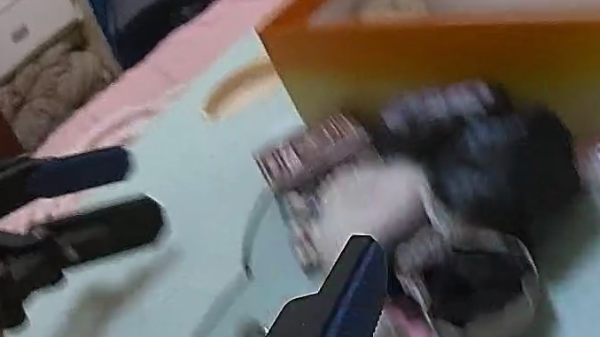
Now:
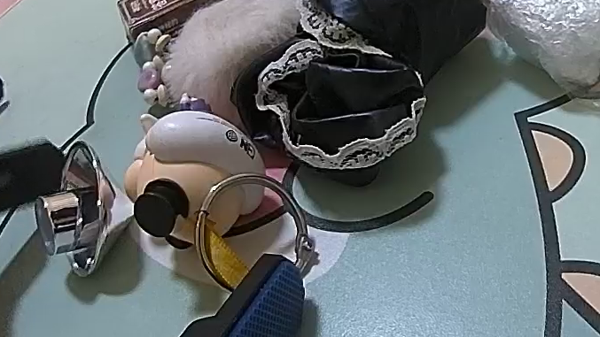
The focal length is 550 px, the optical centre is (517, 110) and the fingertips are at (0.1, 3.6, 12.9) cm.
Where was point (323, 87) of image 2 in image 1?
[452, 271]
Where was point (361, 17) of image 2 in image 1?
[476, 205]
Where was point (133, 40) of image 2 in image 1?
[276, 195]
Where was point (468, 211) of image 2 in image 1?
out of view
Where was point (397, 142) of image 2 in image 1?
[514, 317]
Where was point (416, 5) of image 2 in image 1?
[522, 190]
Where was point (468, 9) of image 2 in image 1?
[567, 178]
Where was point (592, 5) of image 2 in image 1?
out of view
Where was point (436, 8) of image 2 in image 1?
[539, 185]
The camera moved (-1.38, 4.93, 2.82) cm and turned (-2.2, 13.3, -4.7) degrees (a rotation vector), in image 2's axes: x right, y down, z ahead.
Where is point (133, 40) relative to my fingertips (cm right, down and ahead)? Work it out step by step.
Same point in image 1: (276, 195)
Lens distortion: too large to triangulate
Estimated depth ≈ 18.1 cm
Right of the camera ≈ -15.5 cm
Down from the camera ≈ -2.9 cm
Offset = (right, down, depth) - fingertips = (-15.5, -2.9, 18.1) - (0.1, 3.6, 12.9) = (-15.6, -6.5, 5.2) cm
Between the fingers? no
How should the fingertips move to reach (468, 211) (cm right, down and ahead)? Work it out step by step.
Same point in image 1: out of view, so can't triangulate
Estimated depth ≈ 14.0 cm
Right of the camera = (x - centre x) · depth / focal length = (468 - 517) · 14.0 / 550 = -1.2 cm
Down from the camera = (y - centre y) · depth / focal length = (211 - 110) · 14.0 / 550 = 2.6 cm
Offset = (right, down, depth) - fingertips = (-1.2, 2.6, 14.0) - (0.1, 3.6, 12.9) = (-1.3, -1.0, 1.1) cm
Between the fingers? maybe
